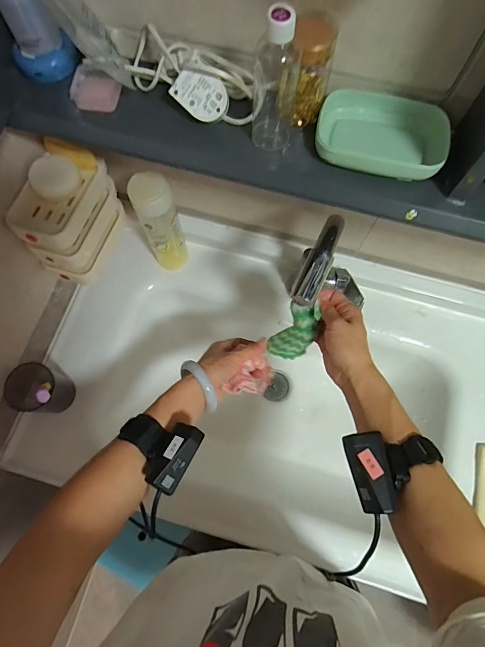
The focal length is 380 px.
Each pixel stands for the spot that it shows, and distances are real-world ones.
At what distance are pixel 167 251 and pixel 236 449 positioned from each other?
423 mm

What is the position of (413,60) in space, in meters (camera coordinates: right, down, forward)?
(0.158, -0.243, 0.349)

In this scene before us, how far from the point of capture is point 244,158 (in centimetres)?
41.3

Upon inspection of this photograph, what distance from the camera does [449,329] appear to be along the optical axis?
2.232 ft

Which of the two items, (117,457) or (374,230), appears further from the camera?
(374,230)

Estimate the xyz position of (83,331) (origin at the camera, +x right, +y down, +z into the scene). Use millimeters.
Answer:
(-281, 14, 663)

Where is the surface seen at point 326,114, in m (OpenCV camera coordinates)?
(0.086, -0.216, 0.389)

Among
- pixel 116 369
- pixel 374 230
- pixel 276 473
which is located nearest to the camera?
pixel 374 230

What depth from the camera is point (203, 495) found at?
0.757 metres

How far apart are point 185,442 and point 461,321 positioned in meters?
0.548

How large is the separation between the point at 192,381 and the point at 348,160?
0.986 feet

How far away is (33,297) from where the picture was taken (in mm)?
573

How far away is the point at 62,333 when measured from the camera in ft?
2.177

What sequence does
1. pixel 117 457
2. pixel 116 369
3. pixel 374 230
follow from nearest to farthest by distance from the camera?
1. pixel 117 457
2. pixel 374 230
3. pixel 116 369

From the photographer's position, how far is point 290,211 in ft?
2.024

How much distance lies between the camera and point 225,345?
0.541 meters

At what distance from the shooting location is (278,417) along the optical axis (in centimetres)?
78.8

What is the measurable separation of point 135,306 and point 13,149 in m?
0.300

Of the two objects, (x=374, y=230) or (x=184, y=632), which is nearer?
(x=184, y=632)

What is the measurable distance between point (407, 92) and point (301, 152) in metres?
0.119

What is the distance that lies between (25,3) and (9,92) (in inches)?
3.25

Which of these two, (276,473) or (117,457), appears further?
(276,473)

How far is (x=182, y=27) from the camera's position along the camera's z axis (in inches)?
15.18
